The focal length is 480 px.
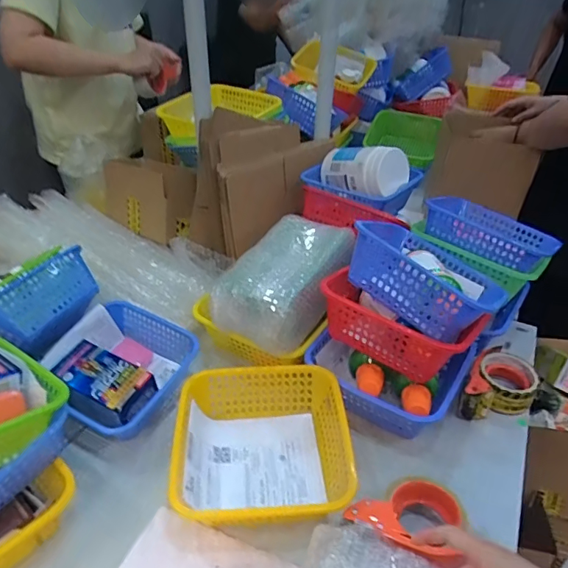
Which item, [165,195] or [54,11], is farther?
[54,11]

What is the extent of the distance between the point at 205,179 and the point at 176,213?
0.13 metres

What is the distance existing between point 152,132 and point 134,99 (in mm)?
107

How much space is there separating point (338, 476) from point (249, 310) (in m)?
0.27

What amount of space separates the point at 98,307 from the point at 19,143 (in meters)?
1.05

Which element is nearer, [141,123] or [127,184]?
[127,184]

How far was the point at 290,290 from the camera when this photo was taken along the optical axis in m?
0.73

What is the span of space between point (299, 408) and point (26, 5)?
119.8 cm

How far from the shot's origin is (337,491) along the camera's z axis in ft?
1.95

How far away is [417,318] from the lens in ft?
2.15

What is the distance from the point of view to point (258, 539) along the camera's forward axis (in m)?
0.59

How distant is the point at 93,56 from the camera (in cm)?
129.5

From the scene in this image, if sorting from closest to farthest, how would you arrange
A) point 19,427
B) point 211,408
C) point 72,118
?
point 19,427 → point 211,408 → point 72,118

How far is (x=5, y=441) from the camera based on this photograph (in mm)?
495

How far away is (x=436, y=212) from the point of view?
0.84 m

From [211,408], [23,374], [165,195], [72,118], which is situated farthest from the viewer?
[72,118]

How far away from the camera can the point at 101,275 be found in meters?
0.87

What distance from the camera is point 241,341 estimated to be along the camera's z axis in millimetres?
793

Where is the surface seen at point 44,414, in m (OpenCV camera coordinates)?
(-0.260, 0.142, 0.520)

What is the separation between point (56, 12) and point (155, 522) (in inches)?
48.06

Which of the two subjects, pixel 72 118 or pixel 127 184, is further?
pixel 72 118

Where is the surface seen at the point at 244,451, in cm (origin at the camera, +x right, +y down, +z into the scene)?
(-5.7, 24.0, 68.8)

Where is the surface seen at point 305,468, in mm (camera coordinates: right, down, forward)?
(30, 254, 660)
